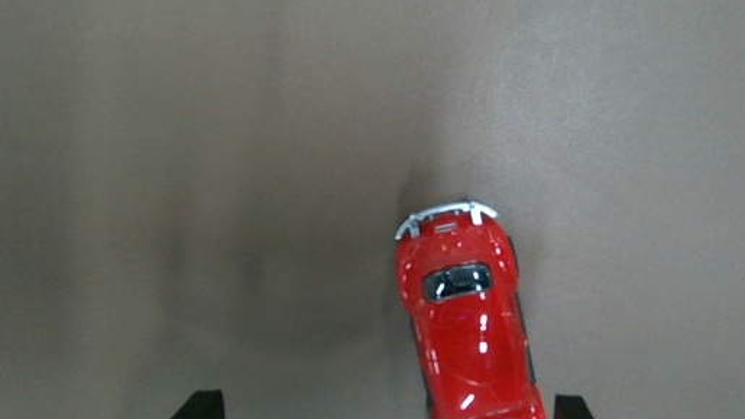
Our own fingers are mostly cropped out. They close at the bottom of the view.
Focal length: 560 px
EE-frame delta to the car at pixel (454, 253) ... 1.9cm to the right, 3.8cm up, 4.0cm forward
